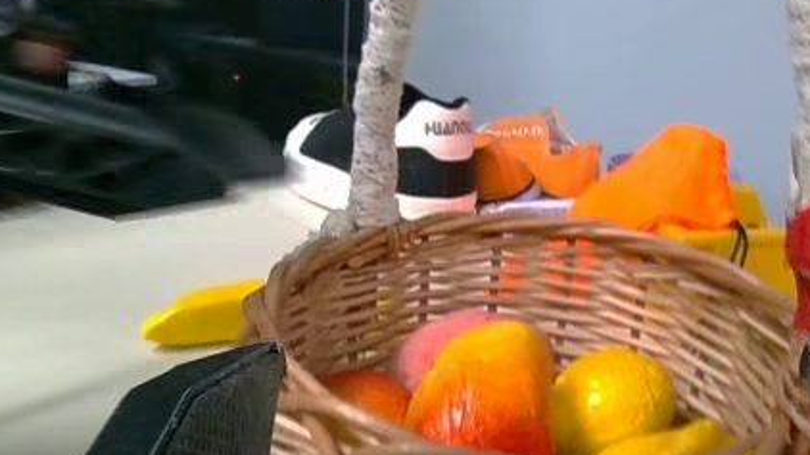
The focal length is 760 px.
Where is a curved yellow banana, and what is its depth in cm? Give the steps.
Position in the image: (208, 315)
Opposite edges: (200, 290), (209, 343)
Size in the image = sqrt((209 - 200)^2 + (343 - 290)^2) = 54 px
Real size: about 3.0 cm
Depth = focal length * real size / size in the image = 760 * 3.0 / 54 = 42.2 cm
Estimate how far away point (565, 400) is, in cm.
30.5
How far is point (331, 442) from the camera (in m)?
0.194
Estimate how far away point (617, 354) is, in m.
0.321
